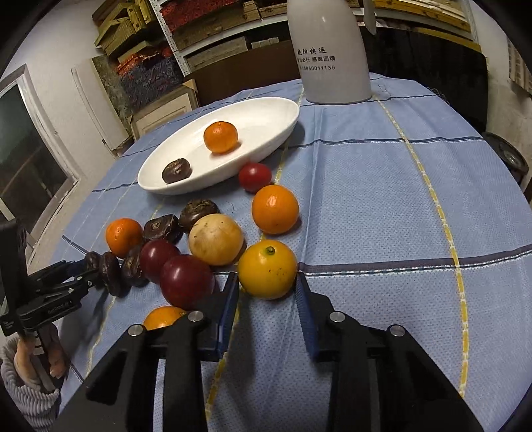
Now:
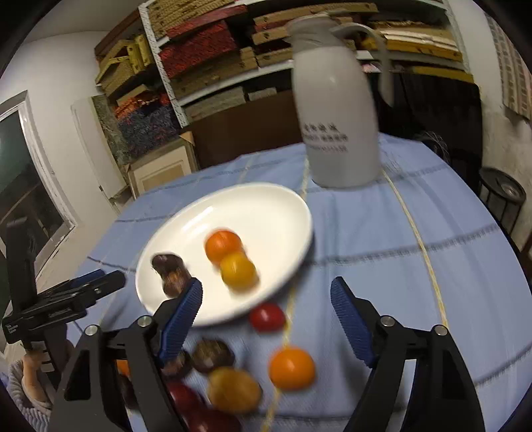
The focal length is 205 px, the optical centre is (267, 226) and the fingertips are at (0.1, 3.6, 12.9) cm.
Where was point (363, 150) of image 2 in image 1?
[351, 70]
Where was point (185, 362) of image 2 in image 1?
[173, 226]
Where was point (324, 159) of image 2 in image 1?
[315, 77]
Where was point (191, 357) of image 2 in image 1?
[178, 219]
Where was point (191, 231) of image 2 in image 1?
[192, 140]
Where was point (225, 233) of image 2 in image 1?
[222, 122]
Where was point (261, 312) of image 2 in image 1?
[248, 170]
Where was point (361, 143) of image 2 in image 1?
[349, 64]
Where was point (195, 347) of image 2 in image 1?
[183, 209]
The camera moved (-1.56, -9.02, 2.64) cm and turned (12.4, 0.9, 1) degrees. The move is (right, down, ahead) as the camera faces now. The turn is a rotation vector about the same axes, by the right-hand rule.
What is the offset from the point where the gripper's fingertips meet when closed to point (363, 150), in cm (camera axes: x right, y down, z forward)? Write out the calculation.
Same point in image 1: (351, 70)
Lens distortion: too large to triangulate
Estimated depth: about 28.2 cm
Right of the camera: about 15.1 cm
Down from the camera: about -12.0 cm
Offset = (right, down, depth) - fingertips = (15.1, -12.0, 28.2) - (0.1, 3.6, 12.9) = (15.0, -15.6, 15.3) cm
Between the fingers? no
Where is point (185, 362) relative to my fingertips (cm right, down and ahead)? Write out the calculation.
Same point in image 1: (173, 226)
Lens distortion: too large to triangulate
Estimated depth: about 15.2 cm
Right of the camera: about -7.8 cm
Down from the camera: about 13.0 cm
Offset = (right, down, depth) - fingertips = (-7.8, 13.0, 15.2) - (0.1, 3.6, 12.9) = (-7.9, 9.4, 2.3) cm
Between the fingers? no
